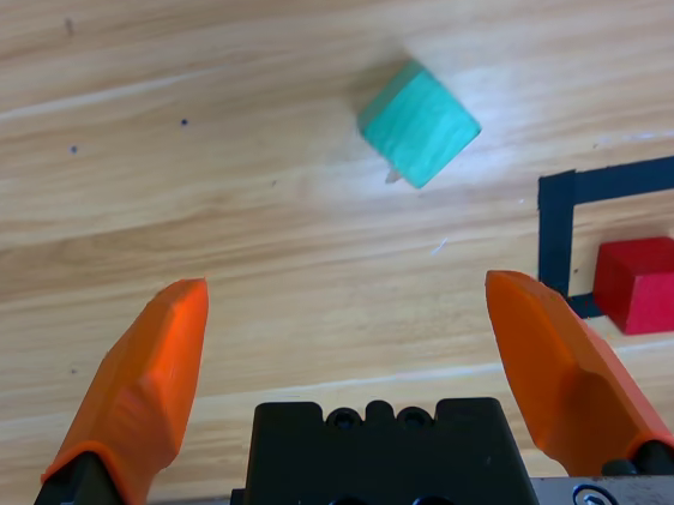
What's the z-distance of the spot at (464, 186) from the camera? Measure in metres. Just the number.
Answer:
0.271
What's the z-distance of the black tape rectangle at (558, 221) from the camera? Measure in metres. Just the number.
Answer:
0.281
What's the z-distance of the red cube at (650, 287) from the camera? Measure in metres. Just the number.
Answer:
0.254
What's the z-distance of the teal-green cube at (417, 124) from the camera? Measure in metres. Just the number.
Answer:
0.215
What's the z-distance of the spot at (555, 484) from the camera? Measure in metres. Just the number.
Answer:
0.070
What's the z-distance of the spot at (203, 82) from the camera? Measure in metres. Just the number.
Answer:
0.246
which one is more distant the spot at (294, 275) or the spot at (235, 454)
Answer:
spot at (235, 454)
How far from the camera would you say the spot at (283, 217) is? Measure in metres. Just the number.
Answer:
0.280
